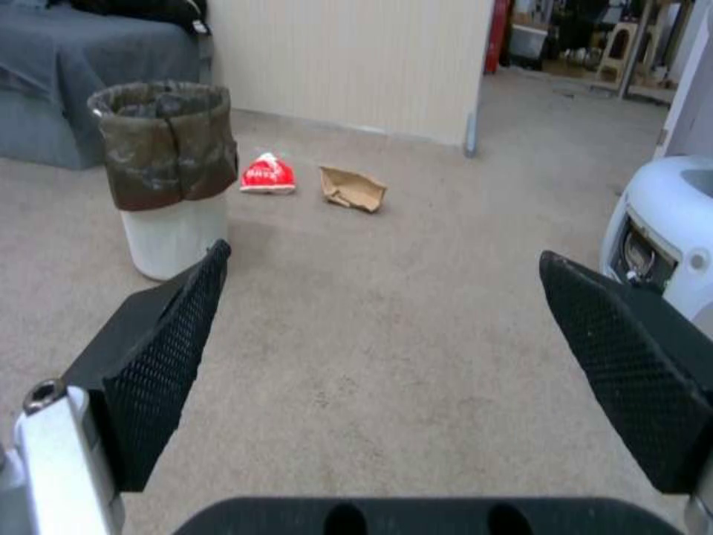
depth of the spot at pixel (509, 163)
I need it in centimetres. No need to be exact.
148 centimetres
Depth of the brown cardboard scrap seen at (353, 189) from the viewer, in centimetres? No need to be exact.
103 centimetres
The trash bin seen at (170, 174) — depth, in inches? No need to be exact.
25 inches
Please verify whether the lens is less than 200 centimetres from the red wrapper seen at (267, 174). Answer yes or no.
Yes
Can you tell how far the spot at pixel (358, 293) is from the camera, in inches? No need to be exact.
29 inches
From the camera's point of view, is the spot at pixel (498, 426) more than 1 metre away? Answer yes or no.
No
